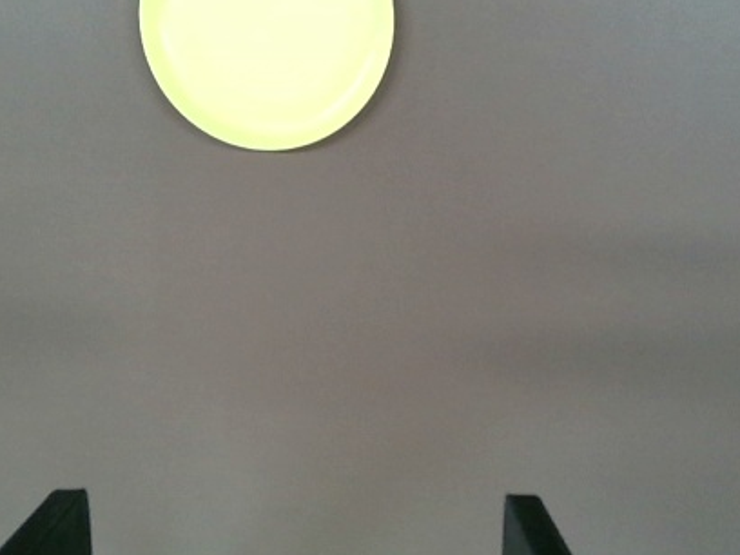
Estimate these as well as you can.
- Euclidean distance to the yellow plate at pixel (x=267, y=15) from fingertips (millimeters): 432
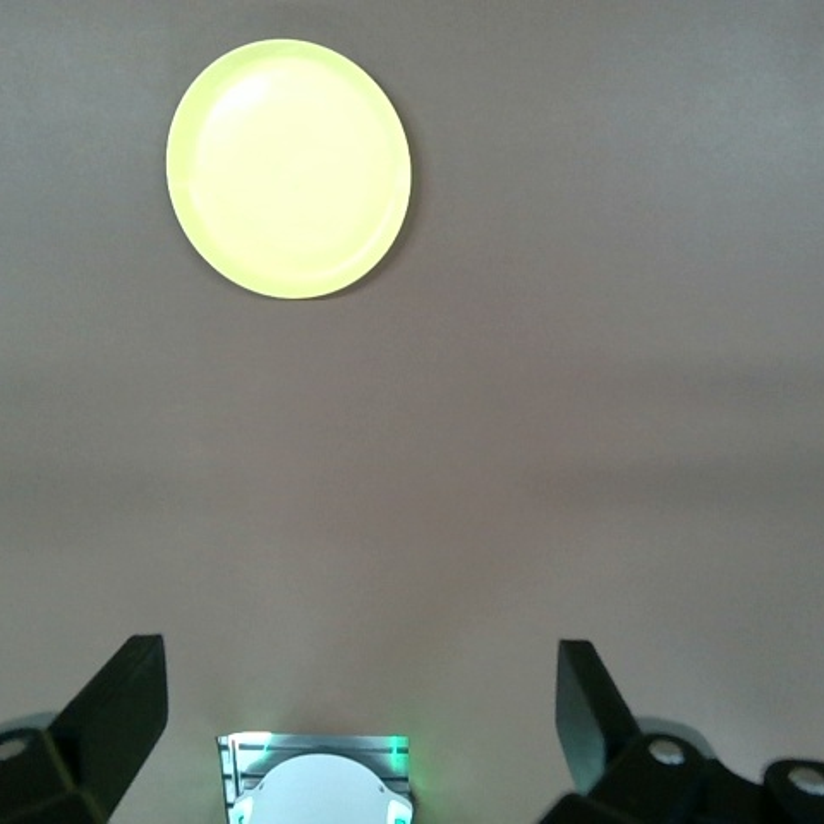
- Euclidean distance to the yellow plate at pixel (x=290, y=169) from fingertips (millimeters): 436
